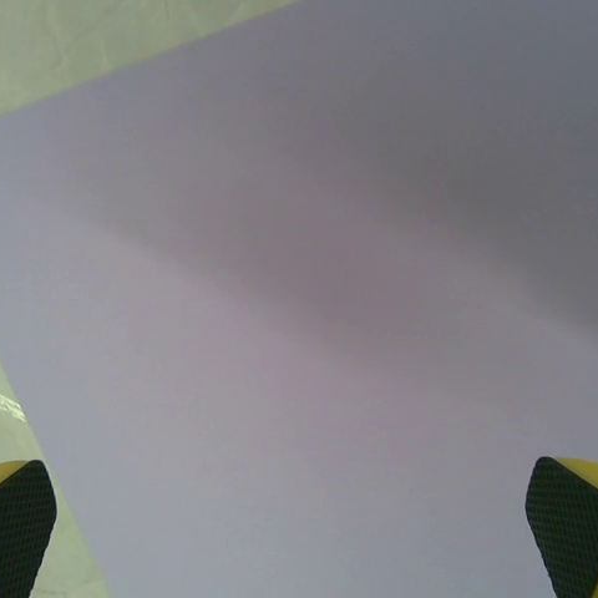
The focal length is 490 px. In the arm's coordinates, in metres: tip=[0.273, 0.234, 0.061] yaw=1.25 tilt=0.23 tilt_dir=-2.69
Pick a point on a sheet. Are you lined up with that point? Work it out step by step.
Sheet: at (325, 312)
Spot straight below the gripper: (317, 370)
Gap right in the image: about 0.002 m
Gap up in the image: about 0.017 m
Image right, in the arm's axes = (cos(yaw), sin(yaw)) = (cos(1.25), sin(1.25)) = (0.315, 0.949)
Image up, in the arm's axes = (-sin(yaw), cos(yaw)) = (-0.949, 0.315)
Move = gap right * image right + gap up * image up = 0.002 * (0.315, 0.949) + 0.017 * (-0.949, 0.315) = (-0.016, 0.007) m
New position = tip + move = (0.273, 0.234) + (-0.016, 0.007) = (0.257, 0.241) m
Length of the move = sqrt((-0.016)^2 + 0.007^2) = 0.017 m
Lined up (within 0.02 m)? 0.017 < 0.02, so yes
